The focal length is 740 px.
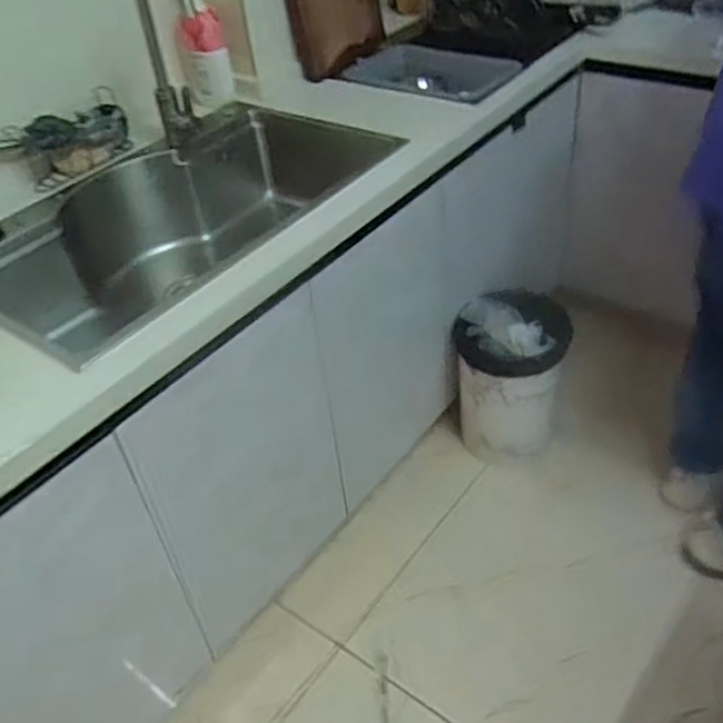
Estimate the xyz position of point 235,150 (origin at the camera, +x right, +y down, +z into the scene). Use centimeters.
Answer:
(-26.9, -44.9, 157.5)

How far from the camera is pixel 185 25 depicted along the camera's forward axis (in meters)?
1.509

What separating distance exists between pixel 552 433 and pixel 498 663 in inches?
20.80

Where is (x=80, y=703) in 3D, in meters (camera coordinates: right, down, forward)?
(-0.440, 0.536, 1.160)

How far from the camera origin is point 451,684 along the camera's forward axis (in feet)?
4.906

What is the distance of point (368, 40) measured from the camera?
5.854ft

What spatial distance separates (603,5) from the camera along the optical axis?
1843 millimetres

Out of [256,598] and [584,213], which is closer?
[256,598]

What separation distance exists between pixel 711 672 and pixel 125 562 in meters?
1.149

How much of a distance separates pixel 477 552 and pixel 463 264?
2.089 ft

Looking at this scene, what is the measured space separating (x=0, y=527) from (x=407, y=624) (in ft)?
2.952

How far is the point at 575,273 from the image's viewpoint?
2.157m

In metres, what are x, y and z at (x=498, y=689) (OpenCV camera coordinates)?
(0.276, 0.659, 1.489)

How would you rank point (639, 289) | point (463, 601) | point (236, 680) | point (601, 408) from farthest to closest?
point (601, 408) > point (639, 289) > point (463, 601) > point (236, 680)

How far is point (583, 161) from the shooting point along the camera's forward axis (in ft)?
6.443

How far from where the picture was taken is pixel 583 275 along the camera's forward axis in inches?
84.35

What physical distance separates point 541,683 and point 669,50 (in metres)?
1.426

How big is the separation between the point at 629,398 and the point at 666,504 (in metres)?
0.563

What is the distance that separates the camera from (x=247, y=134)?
1578mm

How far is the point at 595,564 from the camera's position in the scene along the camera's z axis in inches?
62.94

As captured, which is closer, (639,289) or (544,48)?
(544,48)

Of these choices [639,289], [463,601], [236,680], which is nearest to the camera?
[236,680]

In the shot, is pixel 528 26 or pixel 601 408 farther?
pixel 601 408
